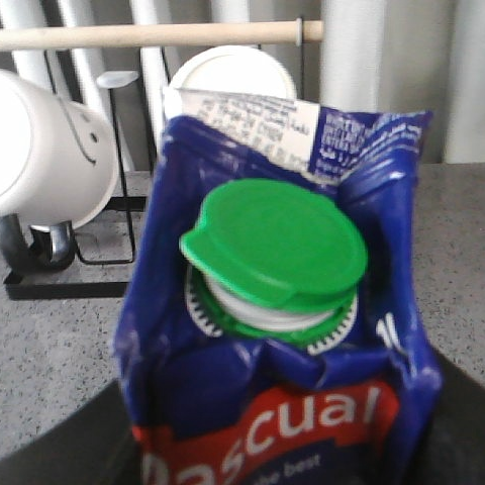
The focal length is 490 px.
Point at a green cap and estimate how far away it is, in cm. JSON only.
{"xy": [272, 239], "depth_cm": 7.9}
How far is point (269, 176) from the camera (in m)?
0.096
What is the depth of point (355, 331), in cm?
8.1
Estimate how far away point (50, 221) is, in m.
0.315
